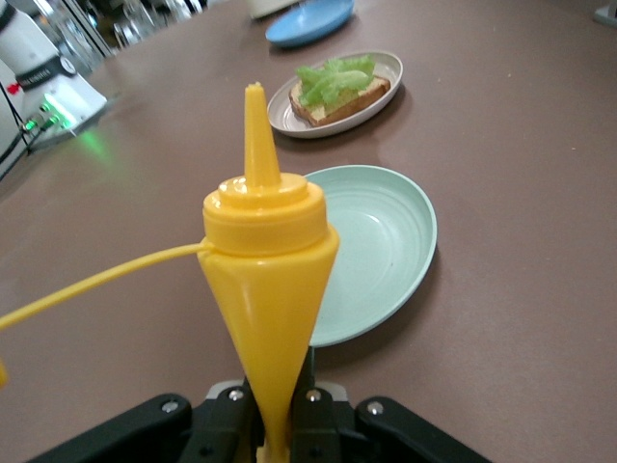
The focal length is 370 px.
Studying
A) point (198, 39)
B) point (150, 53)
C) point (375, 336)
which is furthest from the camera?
point (150, 53)

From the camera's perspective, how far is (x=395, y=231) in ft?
1.055

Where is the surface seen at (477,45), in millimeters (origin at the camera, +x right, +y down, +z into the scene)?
(226, -254, 501)

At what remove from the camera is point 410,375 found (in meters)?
0.243

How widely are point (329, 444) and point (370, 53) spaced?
0.560 m

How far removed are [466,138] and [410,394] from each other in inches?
10.50

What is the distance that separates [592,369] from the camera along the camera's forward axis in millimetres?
210

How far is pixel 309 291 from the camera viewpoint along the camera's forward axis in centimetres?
10.5

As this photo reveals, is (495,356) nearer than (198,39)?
Yes

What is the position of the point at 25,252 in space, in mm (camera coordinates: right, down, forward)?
(-428, 29, 554)

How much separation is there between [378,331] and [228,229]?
201 mm

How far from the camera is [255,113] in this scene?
0.324ft

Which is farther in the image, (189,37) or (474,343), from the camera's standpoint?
(189,37)

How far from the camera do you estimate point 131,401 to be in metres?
0.306

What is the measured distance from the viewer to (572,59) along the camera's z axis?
1.343ft

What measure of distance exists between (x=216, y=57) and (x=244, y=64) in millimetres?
152

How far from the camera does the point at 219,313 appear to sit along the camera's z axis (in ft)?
1.109

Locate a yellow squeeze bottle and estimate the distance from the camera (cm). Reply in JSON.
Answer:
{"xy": [265, 260], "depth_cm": 9.9}
